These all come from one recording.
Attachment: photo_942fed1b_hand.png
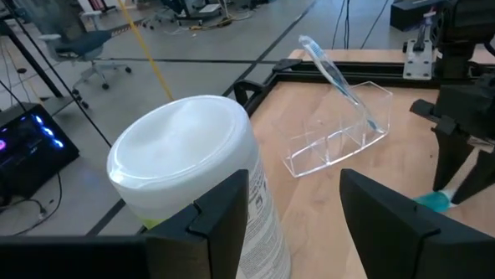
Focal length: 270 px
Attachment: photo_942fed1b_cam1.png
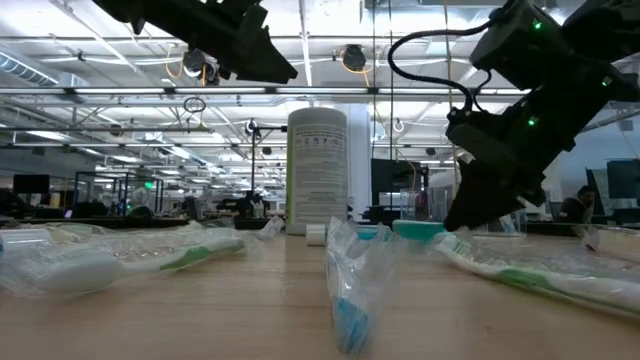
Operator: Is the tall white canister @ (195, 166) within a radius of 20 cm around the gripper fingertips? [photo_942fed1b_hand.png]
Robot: Yes
